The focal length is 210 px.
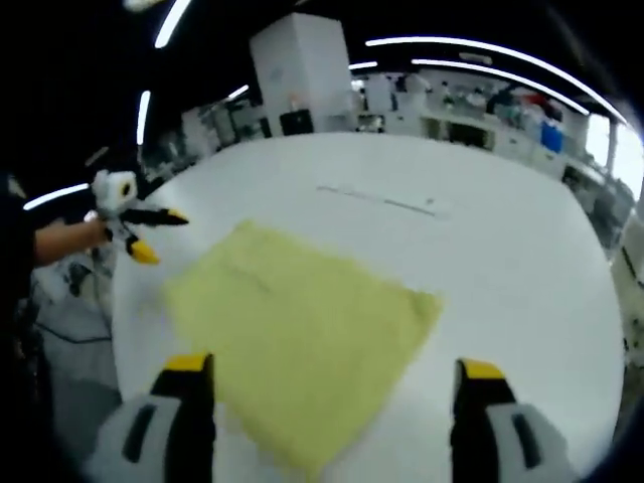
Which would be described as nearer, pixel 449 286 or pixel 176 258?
pixel 449 286

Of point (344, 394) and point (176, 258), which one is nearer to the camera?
point (344, 394)

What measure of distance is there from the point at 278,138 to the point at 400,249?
4.350 ft

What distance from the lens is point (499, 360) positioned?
14.1 cm

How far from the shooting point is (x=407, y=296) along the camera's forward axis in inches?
8.58

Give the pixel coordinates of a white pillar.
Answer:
(303, 70)

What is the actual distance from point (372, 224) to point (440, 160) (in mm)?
407

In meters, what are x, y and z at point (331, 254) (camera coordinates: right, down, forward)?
(0.002, -0.007, 0.291)

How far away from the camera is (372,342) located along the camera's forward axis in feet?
0.605

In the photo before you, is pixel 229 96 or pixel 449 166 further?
pixel 229 96

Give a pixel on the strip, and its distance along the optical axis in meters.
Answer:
[382, 199], 0.385 meters

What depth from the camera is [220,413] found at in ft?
0.486

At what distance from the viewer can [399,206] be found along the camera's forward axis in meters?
0.359

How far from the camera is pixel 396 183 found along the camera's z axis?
0.432 m

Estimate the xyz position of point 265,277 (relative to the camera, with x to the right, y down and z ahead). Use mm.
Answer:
(-87, 24, 275)

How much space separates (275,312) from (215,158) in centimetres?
150.6

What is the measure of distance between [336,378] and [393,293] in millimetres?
111

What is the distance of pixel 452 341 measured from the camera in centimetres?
17.3

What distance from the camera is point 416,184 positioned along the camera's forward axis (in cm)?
41.9
